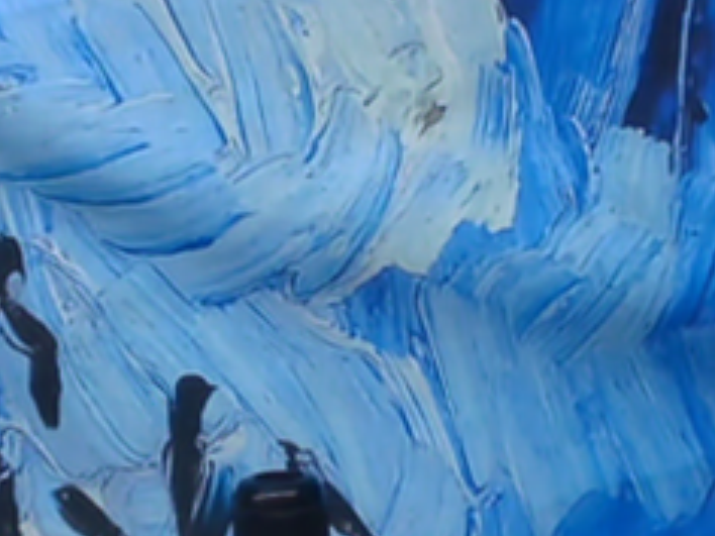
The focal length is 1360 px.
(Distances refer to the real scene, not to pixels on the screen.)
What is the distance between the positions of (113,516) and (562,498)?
13.1 centimetres

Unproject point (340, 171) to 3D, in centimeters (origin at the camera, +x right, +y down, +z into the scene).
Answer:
(-0.5, -2.8, 39.8)

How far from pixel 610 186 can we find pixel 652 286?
0.032 metres

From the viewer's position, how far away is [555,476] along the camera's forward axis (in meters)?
0.404

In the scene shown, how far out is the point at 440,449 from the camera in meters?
0.402

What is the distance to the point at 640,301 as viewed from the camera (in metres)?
0.403

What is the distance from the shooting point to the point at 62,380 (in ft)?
1.305

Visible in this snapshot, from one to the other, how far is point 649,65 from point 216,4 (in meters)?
0.128

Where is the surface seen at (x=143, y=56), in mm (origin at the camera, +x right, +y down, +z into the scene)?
(-62, -62, 395)

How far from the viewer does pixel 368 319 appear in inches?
15.75

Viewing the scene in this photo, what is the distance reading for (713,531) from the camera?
1.333 feet

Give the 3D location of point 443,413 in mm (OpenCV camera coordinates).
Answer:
(25, 42, 402)

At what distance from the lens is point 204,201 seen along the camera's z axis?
39.5 centimetres

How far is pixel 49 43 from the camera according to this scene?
0.392m

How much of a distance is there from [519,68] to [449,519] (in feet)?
0.438

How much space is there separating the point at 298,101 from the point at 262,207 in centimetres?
3.3

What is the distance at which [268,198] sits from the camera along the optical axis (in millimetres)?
397

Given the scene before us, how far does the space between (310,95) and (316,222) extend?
0.037m
